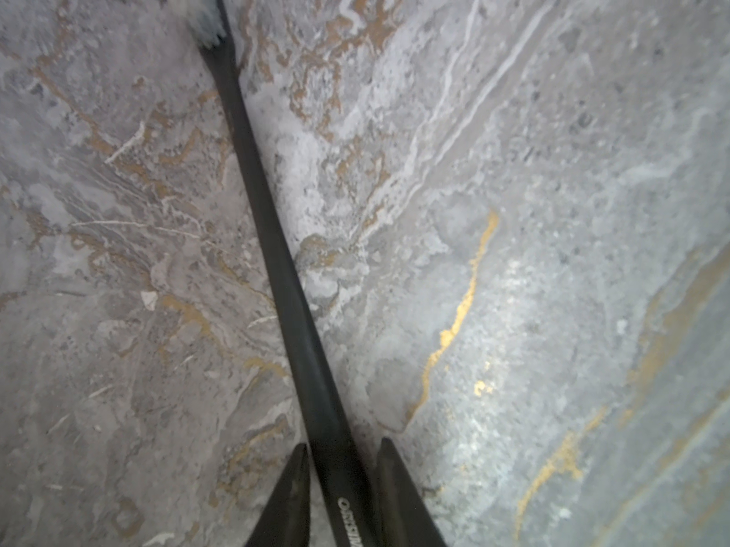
The depth of the slim black plastic toothbrush at (x=263, y=208) is 8.7 centimetres.
The range from the camera to the point at (x=310, y=446) is 9.2 centimetres.
The estimated depth of the point at (x=508, y=373) from the camera is 9.2 centimetres.
The z-distance from the camera to the point at (x=234, y=247) is 9.0 centimetres.
The distance separating the point at (x=654, y=243) and the slim black plastic toothbrush at (x=263, y=208) is roughly 10.8 centimetres.
Seen from the camera, the point at (x=403, y=41) lies at a depth of 8.5 centimetres.
